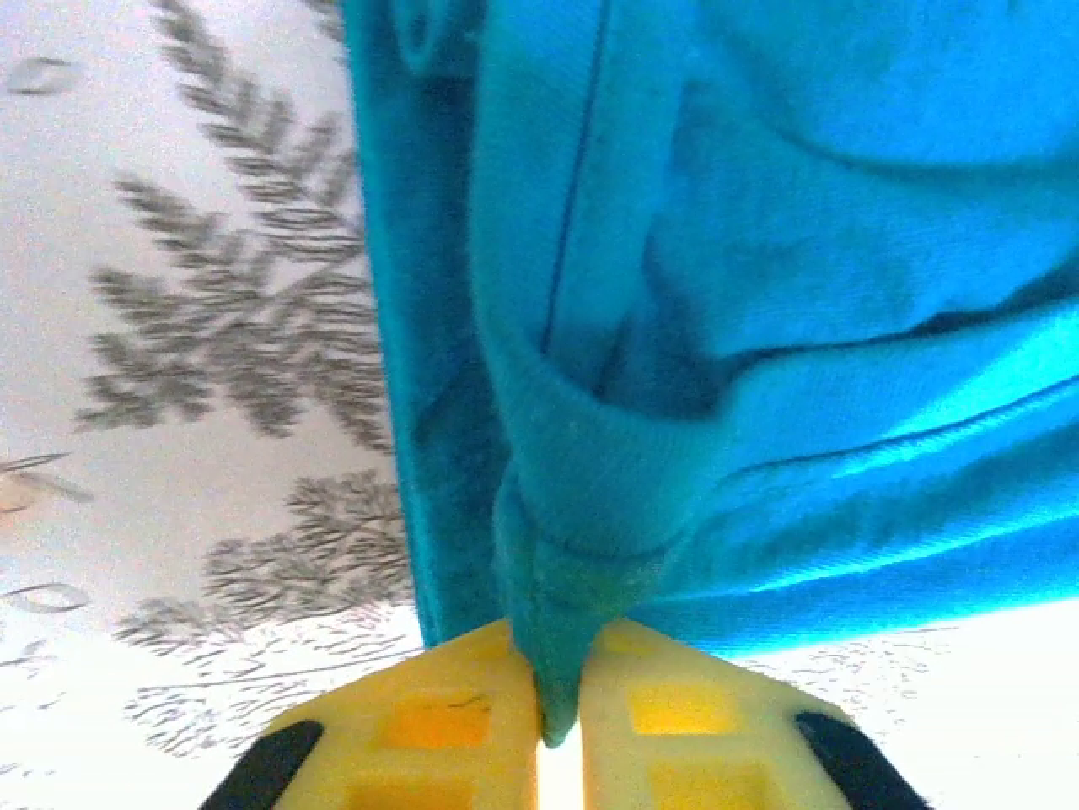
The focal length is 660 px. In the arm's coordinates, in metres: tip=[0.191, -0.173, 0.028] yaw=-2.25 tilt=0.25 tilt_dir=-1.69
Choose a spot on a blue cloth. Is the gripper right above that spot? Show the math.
Blue cloth: pixel (725, 269)
Going straight down, the gripper lands at: (538, 591)
Error right in the picture ≈ 0.028 m
Error up in the picture ≈ 0.051 m
Picture right, in the arm's axes = (cos(yaw), sin(yaw)) = (cos(-2.25), sin(-2.25)) = (-0.628, -0.778)
Picture up, in the arm's axes = (-sin(yaw), cos(yaw)) = (0.778, -0.628)
Move = error right × picture right + error up × picture up = 0.028 × (-0.628, -0.778) + 0.051 × (0.778, -0.628) = (0.022, -0.054) m
Goal = tip + move = (0.191, -0.173) + (0.022, -0.054) = (0.213, -0.227) m
Distance to move = √(0.022² + (-0.054)²) = 0.058 m
Lined up (within 0.02 m)? 0.058 ≥ 0.02, so no
